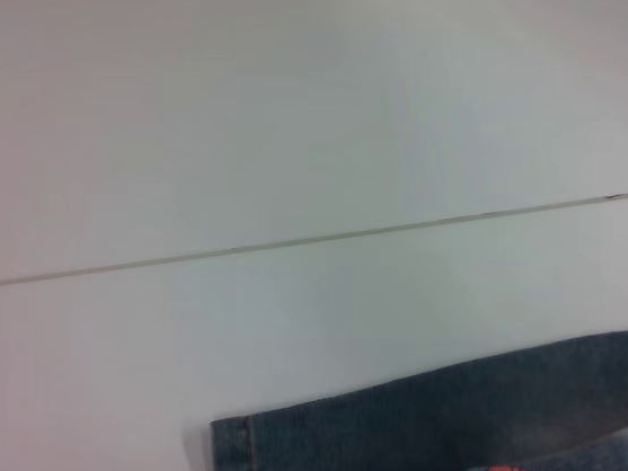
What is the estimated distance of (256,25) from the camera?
0.592 m

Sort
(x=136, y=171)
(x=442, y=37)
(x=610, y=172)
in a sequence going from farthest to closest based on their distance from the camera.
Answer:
(x=442, y=37) → (x=610, y=172) → (x=136, y=171)

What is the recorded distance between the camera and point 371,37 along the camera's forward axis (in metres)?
0.618

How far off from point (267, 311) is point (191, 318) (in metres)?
0.041

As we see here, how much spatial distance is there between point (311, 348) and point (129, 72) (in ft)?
0.872

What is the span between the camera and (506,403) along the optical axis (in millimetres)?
358

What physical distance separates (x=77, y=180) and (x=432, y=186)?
0.769 ft

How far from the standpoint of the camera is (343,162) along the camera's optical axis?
0.480 m

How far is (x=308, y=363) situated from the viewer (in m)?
0.351

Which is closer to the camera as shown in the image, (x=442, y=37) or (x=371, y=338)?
(x=371, y=338)

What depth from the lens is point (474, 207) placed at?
0.474 m

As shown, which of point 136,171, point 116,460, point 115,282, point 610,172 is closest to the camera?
point 116,460

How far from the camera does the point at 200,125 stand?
1.561 feet

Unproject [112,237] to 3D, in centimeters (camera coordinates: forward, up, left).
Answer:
(38.6, -0.1, 11.4)

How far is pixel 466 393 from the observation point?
0.357 metres

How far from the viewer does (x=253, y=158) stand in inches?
18.20

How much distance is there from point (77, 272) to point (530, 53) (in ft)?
1.582

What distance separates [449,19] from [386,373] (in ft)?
1.434

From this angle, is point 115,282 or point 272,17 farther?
point 272,17

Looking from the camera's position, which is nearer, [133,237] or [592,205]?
[133,237]

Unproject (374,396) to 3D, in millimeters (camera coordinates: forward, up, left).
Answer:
(344, -81, -31)

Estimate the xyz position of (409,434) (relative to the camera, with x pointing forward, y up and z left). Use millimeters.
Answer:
(332, -96, -46)

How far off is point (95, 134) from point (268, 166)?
0.114 metres
